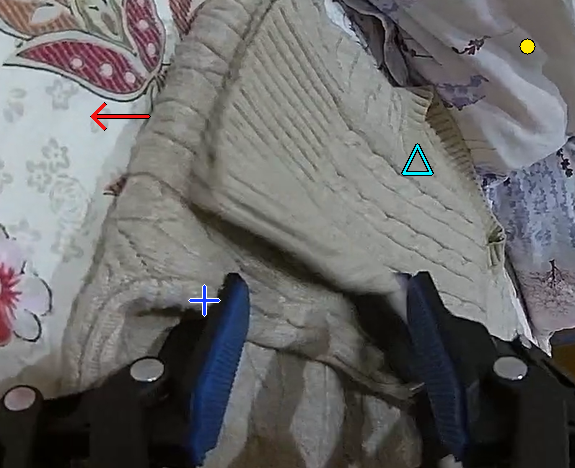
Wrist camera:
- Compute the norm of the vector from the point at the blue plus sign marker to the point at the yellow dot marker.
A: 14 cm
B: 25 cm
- B
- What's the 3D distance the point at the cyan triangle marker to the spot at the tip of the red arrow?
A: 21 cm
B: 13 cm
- A
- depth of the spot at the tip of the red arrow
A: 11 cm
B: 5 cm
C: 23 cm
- A
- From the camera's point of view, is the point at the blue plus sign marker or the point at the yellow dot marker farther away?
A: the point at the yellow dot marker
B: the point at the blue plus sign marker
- A
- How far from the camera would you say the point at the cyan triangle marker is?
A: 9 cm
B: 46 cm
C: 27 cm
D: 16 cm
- C
